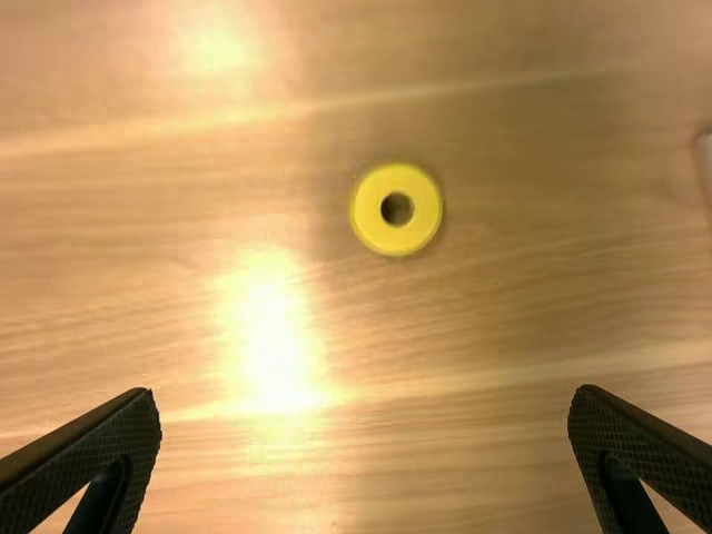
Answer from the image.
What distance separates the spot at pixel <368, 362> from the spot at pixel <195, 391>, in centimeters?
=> About 10.2 centimeters.
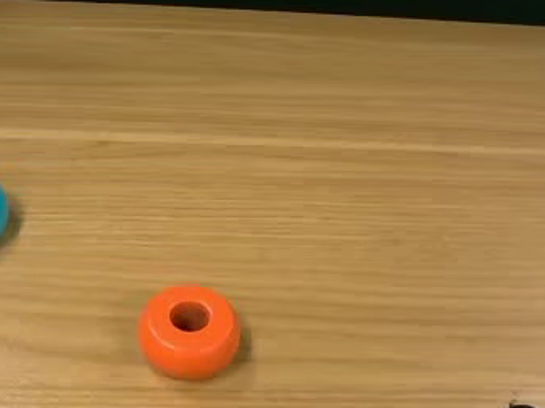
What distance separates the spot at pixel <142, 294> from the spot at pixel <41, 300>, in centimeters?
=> About 4.8 centimeters.
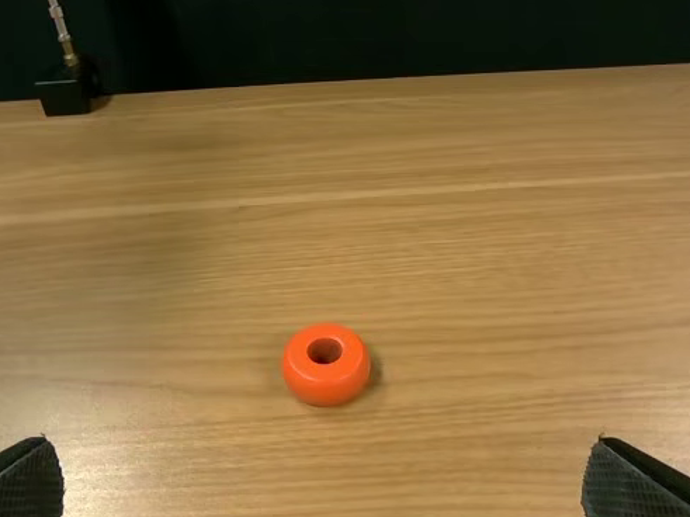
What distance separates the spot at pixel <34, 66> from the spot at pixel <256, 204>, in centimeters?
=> About 48.7 centimeters.
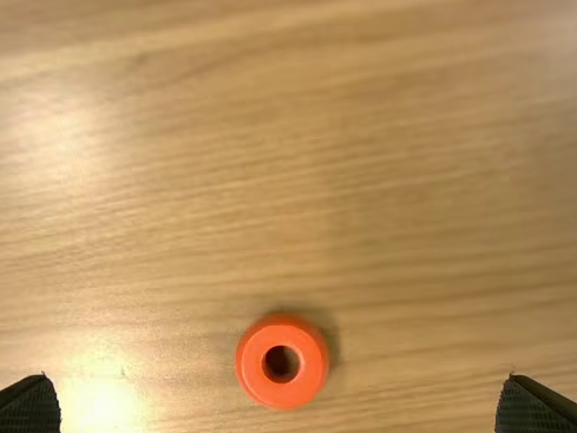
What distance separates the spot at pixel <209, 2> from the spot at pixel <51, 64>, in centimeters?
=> About 9.0 centimeters.
